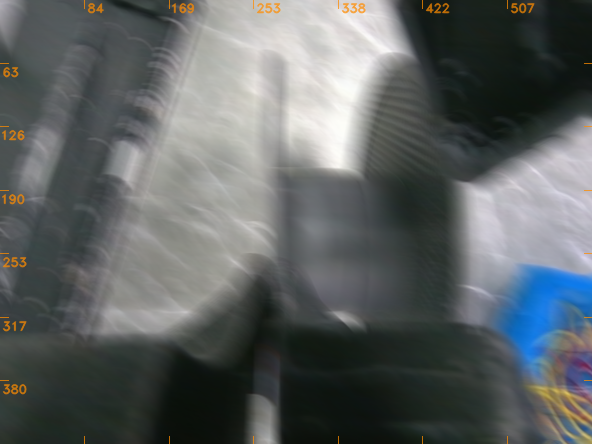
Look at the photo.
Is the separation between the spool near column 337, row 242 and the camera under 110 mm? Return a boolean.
false
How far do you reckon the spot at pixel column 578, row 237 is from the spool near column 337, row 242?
Taking depth into account, the spot at pixel column 578, row 237 and the spool near column 337, row 242 are 318 mm apart.
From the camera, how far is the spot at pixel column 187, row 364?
The estimated depth of the spot at pixel column 187, row 364 from the camera is 42 mm.
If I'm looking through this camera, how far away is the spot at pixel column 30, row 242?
The camera sees the spot at pixel column 30, row 242 at a depth of 301 mm.
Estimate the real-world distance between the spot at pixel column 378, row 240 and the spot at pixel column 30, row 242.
The direct distance between the spot at pixel column 378, row 240 and the spot at pixel column 30, row 242 works out to 267 mm.
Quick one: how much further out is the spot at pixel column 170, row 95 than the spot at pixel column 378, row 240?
The spot at pixel column 170, row 95 is farther from the camera than the spot at pixel column 378, row 240 by 146 mm.
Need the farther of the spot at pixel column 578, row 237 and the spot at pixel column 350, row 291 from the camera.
Between the spot at pixel column 350, row 291 and the spot at pixel column 578, row 237, the one that lies farther from the camera is the spot at pixel column 578, row 237.
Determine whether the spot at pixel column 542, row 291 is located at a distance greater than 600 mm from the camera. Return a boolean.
false
